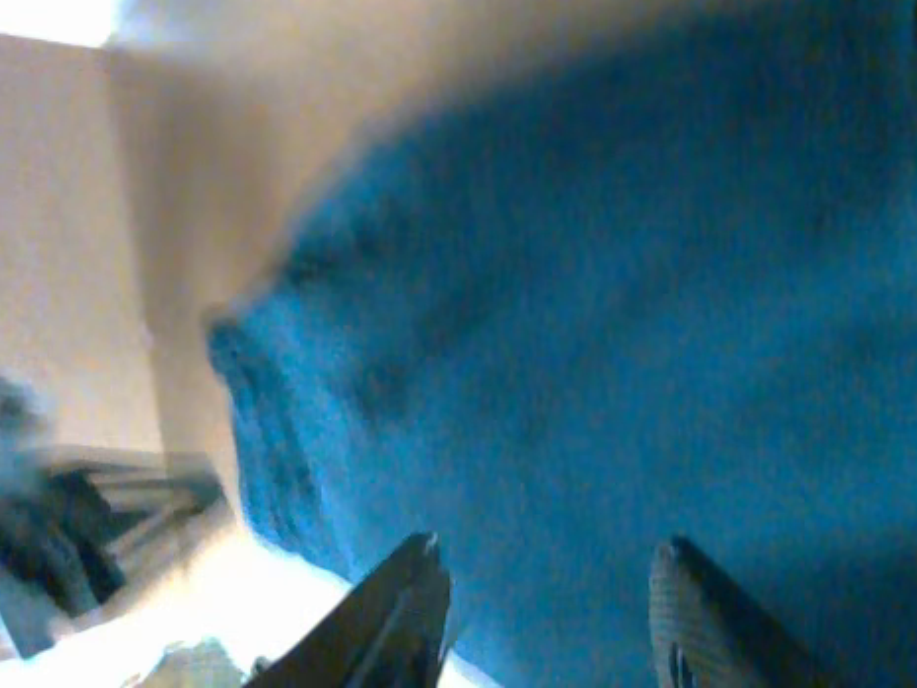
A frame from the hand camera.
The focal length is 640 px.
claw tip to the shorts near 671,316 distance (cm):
14.9
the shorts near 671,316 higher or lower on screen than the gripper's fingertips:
higher
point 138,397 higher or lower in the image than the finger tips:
higher
